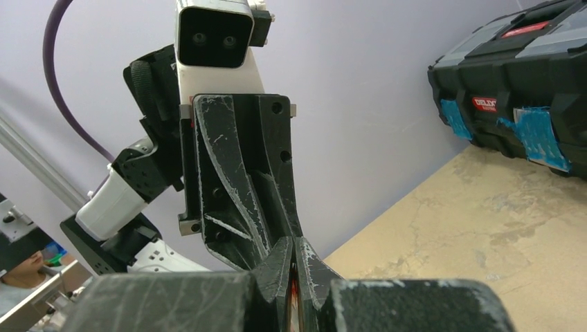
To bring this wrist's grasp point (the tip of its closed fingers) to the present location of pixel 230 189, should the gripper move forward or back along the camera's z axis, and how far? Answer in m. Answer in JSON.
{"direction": "forward", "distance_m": 0.019}

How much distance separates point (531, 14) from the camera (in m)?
0.481

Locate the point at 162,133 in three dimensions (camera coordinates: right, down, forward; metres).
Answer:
(-0.139, -0.037, 0.306)

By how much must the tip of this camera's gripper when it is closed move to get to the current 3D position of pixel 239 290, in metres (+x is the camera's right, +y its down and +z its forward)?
(-0.005, -0.022, -0.112)

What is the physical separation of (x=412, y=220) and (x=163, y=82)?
1.767 ft

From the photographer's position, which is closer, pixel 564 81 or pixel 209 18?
pixel 209 18

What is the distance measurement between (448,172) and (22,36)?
0.935 meters

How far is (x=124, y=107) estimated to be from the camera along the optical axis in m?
0.637

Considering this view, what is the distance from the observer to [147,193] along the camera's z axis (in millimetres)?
352

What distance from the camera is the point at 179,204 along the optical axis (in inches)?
27.28

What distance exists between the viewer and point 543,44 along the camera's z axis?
1.178ft

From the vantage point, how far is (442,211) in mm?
577

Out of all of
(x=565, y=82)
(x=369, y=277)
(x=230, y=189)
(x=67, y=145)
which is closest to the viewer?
(x=230, y=189)

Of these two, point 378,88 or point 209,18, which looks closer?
point 209,18

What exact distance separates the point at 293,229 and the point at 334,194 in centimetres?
57.1

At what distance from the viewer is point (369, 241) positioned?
659 mm

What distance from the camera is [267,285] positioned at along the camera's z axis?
0.082 metres

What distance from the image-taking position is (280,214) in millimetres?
171

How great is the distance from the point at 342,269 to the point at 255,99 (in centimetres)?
53.7

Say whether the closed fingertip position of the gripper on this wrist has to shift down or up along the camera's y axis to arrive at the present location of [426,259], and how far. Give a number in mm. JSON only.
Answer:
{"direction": "down", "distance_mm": 117}

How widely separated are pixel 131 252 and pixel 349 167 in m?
0.475

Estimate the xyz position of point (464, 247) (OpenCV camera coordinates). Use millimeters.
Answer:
(261, 123, 469)

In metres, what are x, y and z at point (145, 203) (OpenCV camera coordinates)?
(-0.186, 0.041, 0.364)

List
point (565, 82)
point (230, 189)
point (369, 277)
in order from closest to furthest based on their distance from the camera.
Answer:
point (230, 189)
point (565, 82)
point (369, 277)

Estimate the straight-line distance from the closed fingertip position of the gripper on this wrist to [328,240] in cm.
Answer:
62.5

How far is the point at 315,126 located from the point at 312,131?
13mm

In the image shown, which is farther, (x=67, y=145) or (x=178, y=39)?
(x=67, y=145)
